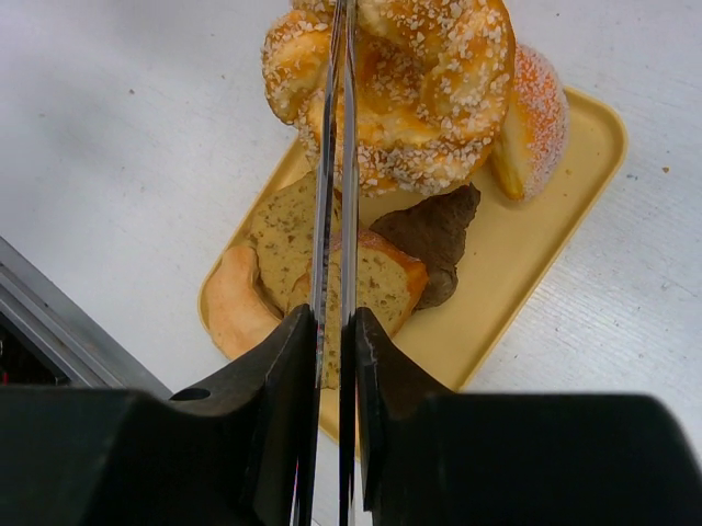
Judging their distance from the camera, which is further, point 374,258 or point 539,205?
point 539,205

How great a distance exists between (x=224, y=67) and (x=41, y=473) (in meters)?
0.436

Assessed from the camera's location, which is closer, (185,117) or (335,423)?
(335,423)

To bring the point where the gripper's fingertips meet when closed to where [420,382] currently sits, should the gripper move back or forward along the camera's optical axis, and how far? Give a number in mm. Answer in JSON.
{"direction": "back", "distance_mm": 65}

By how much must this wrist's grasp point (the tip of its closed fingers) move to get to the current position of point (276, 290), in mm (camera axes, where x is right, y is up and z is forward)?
(-51, 0, 184)

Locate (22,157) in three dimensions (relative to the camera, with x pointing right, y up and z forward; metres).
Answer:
(-0.363, 0.124, 0.468)

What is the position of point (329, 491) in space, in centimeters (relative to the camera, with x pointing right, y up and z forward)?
(-1.7, -17.3, 33.3)

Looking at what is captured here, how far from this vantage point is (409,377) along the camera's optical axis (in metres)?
0.087

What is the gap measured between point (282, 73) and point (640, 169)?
0.251 m

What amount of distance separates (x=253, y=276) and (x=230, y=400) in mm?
271

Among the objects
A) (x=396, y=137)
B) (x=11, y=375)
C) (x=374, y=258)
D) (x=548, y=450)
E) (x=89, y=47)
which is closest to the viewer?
(x=548, y=450)

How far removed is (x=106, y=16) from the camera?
45.3 cm

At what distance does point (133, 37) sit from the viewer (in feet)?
1.442

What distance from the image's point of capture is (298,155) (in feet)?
1.194

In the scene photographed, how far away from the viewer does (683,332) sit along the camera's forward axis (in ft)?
0.907

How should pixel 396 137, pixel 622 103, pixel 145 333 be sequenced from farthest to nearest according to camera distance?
pixel 145 333 → pixel 622 103 → pixel 396 137

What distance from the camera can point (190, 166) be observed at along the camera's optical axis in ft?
1.318

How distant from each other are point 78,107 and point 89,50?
6.4 centimetres

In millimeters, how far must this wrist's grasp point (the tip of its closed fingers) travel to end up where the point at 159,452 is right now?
113

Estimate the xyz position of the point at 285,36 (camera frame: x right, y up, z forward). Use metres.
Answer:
(-0.031, 0.110, 0.201)

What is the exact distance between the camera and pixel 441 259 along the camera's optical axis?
0.893ft

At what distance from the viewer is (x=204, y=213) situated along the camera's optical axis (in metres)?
0.391

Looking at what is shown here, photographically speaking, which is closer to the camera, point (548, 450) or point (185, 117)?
point (548, 450)

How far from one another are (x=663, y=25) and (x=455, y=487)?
0.390 meters

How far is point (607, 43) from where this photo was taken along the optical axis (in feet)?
1.011

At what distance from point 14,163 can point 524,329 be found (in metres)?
0.548

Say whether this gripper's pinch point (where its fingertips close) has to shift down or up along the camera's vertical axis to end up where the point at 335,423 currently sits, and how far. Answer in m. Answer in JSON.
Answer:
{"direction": "down", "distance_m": 0.104}
